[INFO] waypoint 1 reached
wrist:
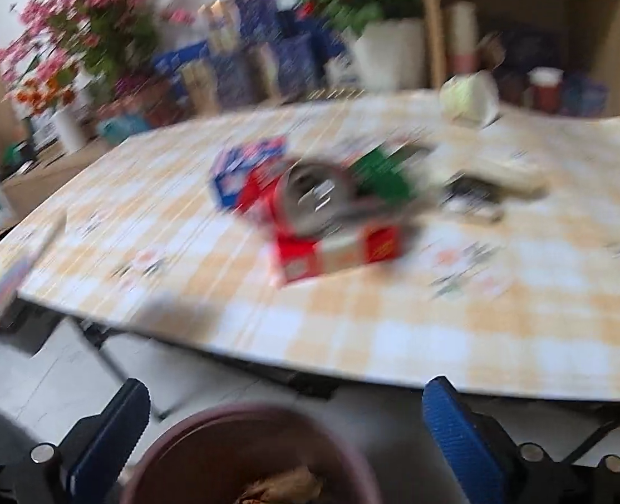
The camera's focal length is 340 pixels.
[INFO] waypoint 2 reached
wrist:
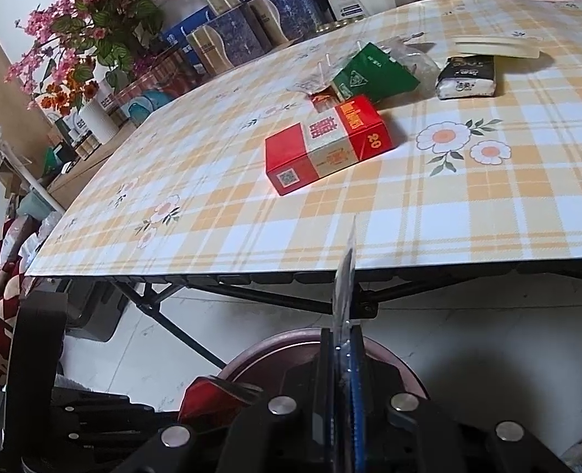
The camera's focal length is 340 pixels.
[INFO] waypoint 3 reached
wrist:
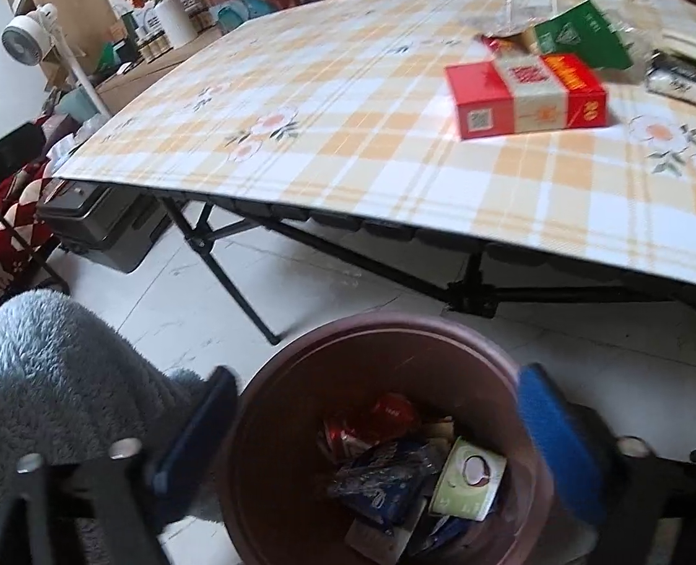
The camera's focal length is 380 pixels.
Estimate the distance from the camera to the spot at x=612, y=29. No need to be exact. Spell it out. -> Sixteen centimetres
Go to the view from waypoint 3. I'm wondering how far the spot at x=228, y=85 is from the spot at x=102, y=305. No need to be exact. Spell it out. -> Ninety-nine centimetres
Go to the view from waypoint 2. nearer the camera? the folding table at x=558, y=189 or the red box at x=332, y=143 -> The folding table
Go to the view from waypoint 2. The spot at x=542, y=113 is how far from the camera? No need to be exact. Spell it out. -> Eighteen centimetres
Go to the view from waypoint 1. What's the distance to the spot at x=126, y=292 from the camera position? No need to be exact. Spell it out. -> Twenty-seven centimetres
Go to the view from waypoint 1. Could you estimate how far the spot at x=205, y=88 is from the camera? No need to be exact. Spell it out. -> Eighty-eight centimetres
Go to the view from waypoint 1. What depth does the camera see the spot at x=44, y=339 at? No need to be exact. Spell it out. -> Ninety-two centimetres
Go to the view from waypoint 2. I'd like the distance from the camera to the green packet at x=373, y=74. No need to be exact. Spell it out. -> Twenty-four centimetres
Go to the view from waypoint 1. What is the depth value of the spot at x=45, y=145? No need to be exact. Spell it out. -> One hundred nine centimetres
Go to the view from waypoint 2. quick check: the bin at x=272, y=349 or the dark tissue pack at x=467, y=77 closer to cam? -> The dark tissue pack
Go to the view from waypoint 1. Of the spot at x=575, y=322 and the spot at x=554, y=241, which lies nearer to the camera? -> The spot at x=575, y=322
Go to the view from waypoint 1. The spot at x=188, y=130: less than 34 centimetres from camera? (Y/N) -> N
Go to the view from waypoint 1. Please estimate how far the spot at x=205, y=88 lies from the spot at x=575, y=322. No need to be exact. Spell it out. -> One hundred centimetres
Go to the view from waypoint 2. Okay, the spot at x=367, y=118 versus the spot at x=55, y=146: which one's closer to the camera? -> The spot at x=367, y=118
